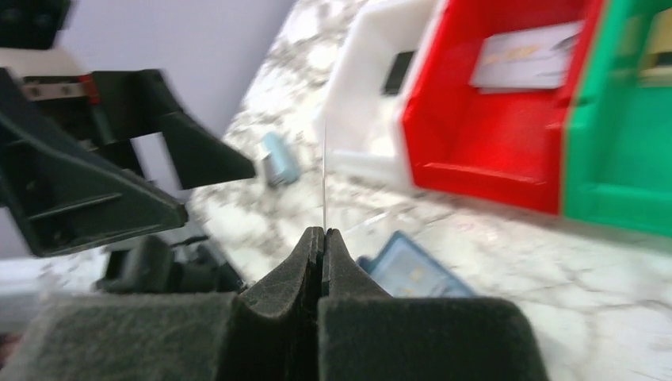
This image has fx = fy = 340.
<question>Estimate how far from the lens the point at <198, 215> is. Use a full sentence.</question>
<answer>The point at <198, 215> lies at roughly 651 millimetres from the camera.</answer>
<question>Give the 3D distance separating the point at <293, 90> and the point at <579, 277>. Use a full sentence.</question>
<answer>The vector from the point at <293, 90> to the point at <579, 277> has a length of 478 millimetres.</answer>
<question>Say whether the point at <402, 152> is located less than 700 millimetres from the camera that shot this. Yes or no?</question>
<answer>yes</answer>
<question>I'm checking: the point at <519, 178> further than 99 millimetres from the camera? Yes or no?</question>
<answer>yes</answer>
<question>what is distance of the point at <608, 104> to the camera
Use a full sentence.</question>
<answer>From the lens, the point at <608, 104> is about 206 millimetres away.</answer>
